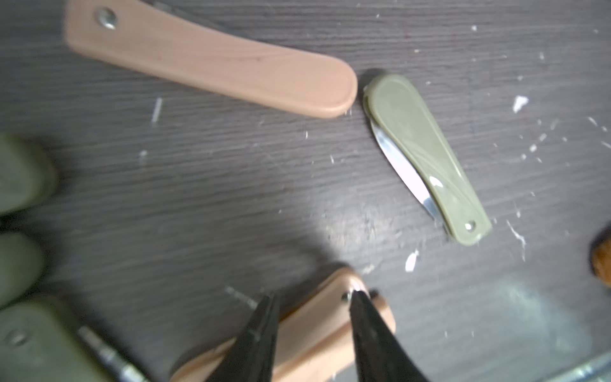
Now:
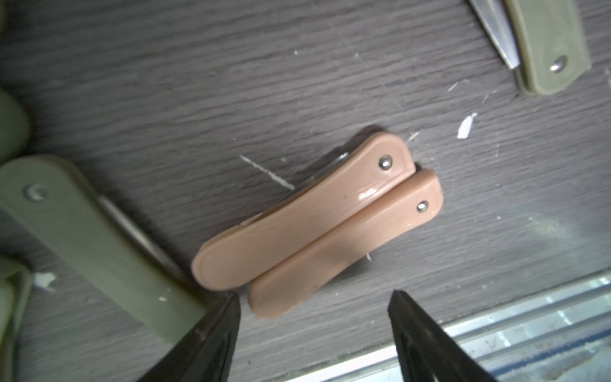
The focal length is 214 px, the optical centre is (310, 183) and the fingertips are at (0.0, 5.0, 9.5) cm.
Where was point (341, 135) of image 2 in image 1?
[312, 269]
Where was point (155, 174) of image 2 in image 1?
[145, 303]
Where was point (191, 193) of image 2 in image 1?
[174, 320]
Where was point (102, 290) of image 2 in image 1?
out of view
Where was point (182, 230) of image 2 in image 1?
[159, 354]
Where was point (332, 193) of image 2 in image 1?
[302, 322]
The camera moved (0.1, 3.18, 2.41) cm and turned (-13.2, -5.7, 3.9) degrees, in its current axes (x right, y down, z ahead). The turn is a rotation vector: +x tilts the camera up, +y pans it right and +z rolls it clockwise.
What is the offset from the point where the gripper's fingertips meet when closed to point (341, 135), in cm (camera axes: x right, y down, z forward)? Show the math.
In image 1: (312, 269)
Lens distortion: small, but non-square pixels can throw off triangulation
Estimated depth ≈ 8.5 cm
Right of the camera = (x - centre x) * depth / focal length = (341 - 310) * 8.5 / 214 = 1.2 cm
Down from the camera = (y - centre y) * depth / focal length = (135 - 183) * 8.5 / 214 = -1.9 cm
From the fingertips = (right, down, depth) - fingertips = (1.2, -1.9, 8.5) - (0.0, 5.0, 9.5) = (1.2, -6.9, -1.0) cm
Between the fingers? no
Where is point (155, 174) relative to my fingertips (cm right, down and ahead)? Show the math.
In image 1: (145, 303)
Lens distortion: small, but non-square pixels can throw off triangulation
Estimated depth ≈ 7.8 cm
Right of the camera = (x - centre x) * depth / focal length = (155 - 310) * 7.8 / 214 = -5.6 cm
Down from the camera = (y - centre y) * depth / focal length = (174 - 183) * 7.8 / 214 = -0.3 cm
From the fingertips = (right, down, depth) - fingertips = (-5.6, -0.3, 7.8) - (0.0, 5.0, 9.5) = (-5.6, -5.3, -1.7) cm
Between the fingers? no
